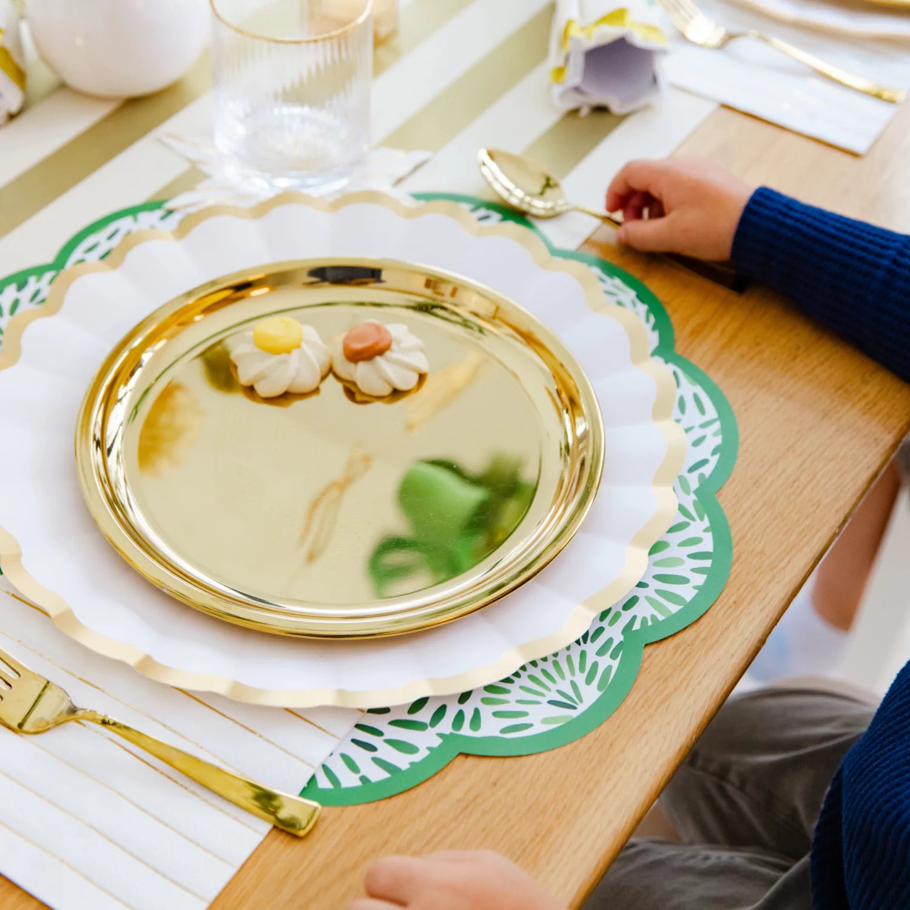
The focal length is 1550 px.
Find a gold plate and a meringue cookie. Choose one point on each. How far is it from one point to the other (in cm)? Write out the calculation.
Gold plate: at (341, 456), depth ≈ 55.3 cm
Meringue cookie: at (284, 364), depth ≈ 56.5 cm
Difference across the image ≈ 4.0 cm
Depth difference = 56.5 - 55.3 = 1.2 cm
Straight-line distance = sqrt(difference across the image^2 + depth difference^2) = sqrt(4.0^2 + 1.2^2) = 4.2 cm
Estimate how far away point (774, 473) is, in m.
0.566
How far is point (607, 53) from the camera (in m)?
0.694
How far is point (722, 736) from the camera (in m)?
0.669
